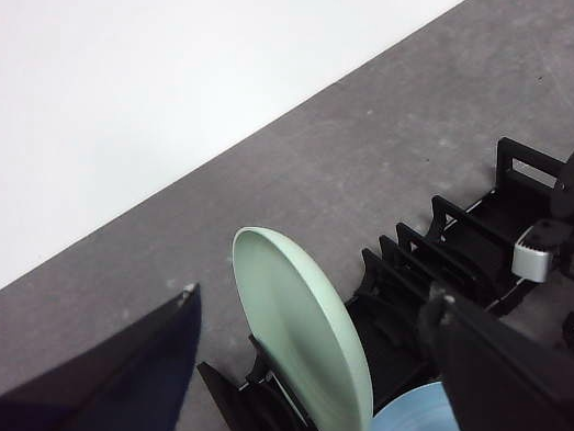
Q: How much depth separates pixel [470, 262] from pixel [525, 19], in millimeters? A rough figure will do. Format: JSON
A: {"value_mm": 355}
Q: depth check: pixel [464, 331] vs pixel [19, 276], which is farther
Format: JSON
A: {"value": "pixel [19, 276]"}
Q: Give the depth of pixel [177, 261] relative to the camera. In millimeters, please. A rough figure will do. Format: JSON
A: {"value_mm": 695}
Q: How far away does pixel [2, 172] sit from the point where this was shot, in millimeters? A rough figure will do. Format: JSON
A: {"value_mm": 695}
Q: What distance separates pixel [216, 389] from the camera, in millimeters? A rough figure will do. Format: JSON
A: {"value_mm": 454}
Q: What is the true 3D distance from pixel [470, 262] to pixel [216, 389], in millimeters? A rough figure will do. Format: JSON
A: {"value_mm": 274}
